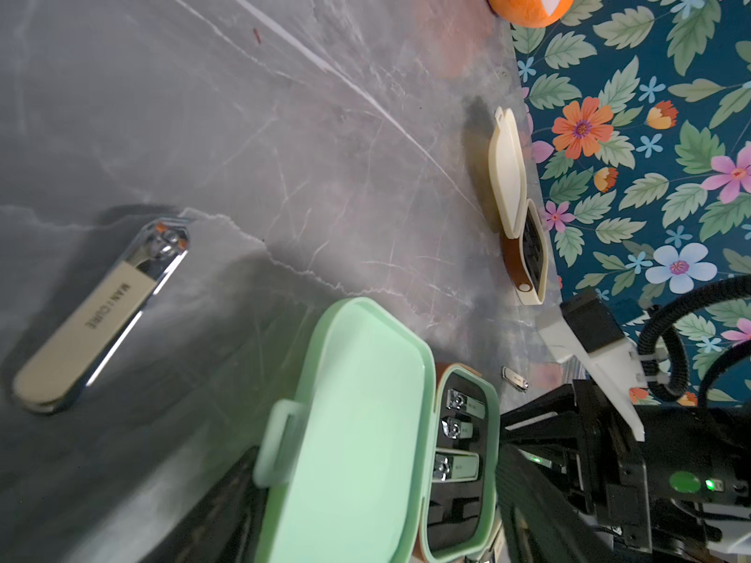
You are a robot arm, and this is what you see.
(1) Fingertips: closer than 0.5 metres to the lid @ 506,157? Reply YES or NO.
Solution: YES
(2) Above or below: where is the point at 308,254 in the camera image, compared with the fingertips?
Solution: In the camera image, the point at 308,254 is above the fingertips.
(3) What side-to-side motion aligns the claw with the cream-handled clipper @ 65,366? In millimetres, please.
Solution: For the cream-handled clipper @ 65,366: 85 millimetres left.
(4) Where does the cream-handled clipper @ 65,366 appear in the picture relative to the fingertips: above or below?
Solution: In the picture, the cream-handled clipper @ 65,366 is above the fingertips.
